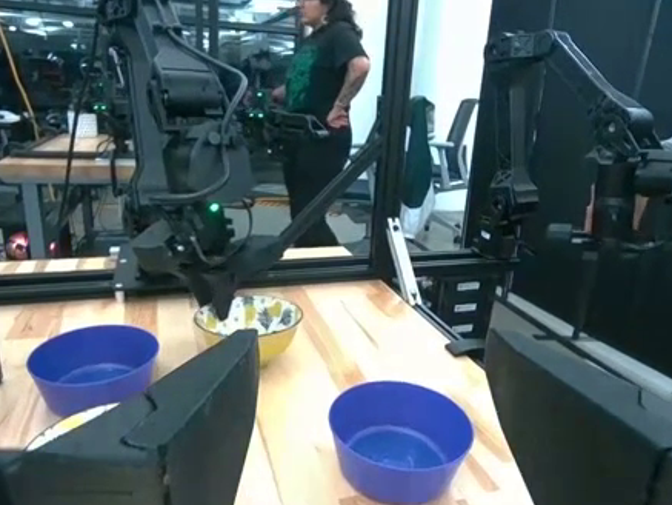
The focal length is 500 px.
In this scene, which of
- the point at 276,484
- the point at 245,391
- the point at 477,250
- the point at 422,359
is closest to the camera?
the point at 245,391

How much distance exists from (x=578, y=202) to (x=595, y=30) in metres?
0.872

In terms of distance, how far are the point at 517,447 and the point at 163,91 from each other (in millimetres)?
481

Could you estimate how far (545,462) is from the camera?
83 millimetres

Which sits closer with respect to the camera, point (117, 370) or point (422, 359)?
point (117, 370)

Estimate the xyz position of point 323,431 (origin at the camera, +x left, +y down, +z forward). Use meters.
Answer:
(0.012, 0.174, 0.478)

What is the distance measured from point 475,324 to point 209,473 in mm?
957

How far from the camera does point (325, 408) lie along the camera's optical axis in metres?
0.515

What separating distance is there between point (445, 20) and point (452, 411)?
356.7 cm

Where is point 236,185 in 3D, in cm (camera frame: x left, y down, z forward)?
(9.9, -6.6, 49.7)

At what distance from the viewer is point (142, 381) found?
1.599 feet

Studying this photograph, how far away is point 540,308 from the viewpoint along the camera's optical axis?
302.2 cm

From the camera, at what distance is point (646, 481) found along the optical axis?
6.0 cm

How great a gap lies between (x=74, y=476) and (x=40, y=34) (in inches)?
166.22

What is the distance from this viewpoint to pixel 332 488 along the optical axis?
40.5 cm

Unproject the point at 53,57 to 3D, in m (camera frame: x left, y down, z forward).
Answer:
(1.974, -1.357, 3.471)

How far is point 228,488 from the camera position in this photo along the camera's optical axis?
0.083 meters

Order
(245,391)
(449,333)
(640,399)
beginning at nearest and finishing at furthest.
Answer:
(640,399) < (245,391) < (449,333)

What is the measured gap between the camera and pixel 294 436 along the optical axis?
18.40 inches

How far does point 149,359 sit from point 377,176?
0.479 meters

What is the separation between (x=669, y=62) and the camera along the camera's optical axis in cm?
221.1

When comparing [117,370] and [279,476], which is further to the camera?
[117,370]

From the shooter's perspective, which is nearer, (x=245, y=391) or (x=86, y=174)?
(x=245, y=391)
